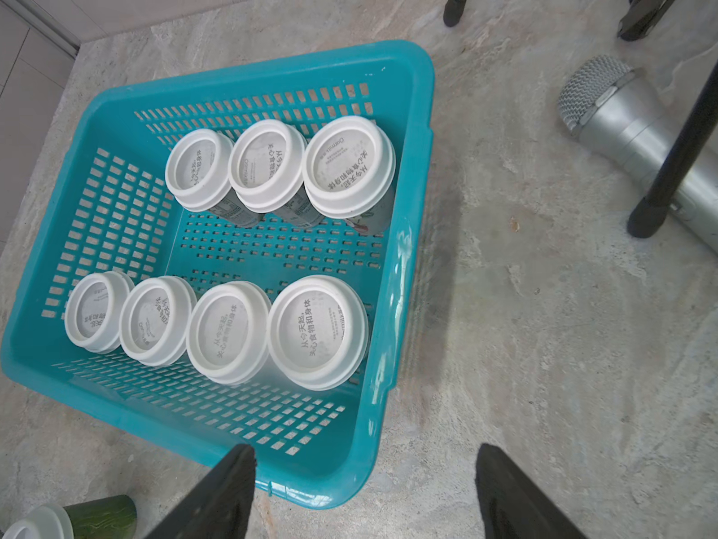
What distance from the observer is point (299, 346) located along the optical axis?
0.210 m

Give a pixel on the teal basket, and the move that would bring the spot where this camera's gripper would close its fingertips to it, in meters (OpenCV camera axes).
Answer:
(246,72), offset (-0.092, -0.200, 0.157)

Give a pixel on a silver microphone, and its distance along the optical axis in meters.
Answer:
(646, 154), 0.203 meters

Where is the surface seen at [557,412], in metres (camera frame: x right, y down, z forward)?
(0.142, 0.095, 0.208)

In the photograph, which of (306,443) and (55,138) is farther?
(55,138)

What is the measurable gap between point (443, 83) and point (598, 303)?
0.771ft

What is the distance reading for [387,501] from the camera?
231mm

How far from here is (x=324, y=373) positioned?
189mm

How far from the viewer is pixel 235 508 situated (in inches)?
3.00

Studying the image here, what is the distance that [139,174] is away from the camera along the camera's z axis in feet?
1.167

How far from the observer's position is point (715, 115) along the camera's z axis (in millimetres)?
156

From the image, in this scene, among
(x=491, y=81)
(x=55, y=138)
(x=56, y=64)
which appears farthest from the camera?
(x=56, y=64)

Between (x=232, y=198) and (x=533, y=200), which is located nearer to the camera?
(x=533, y=200)

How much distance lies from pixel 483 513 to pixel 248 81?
0.291 meters

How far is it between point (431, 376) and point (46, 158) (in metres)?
0.747

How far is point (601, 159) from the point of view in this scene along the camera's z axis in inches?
9.47

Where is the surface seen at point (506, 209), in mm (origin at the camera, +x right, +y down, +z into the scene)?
(125, -47, 256)

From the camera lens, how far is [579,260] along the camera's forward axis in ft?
0.746

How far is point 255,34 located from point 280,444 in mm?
483
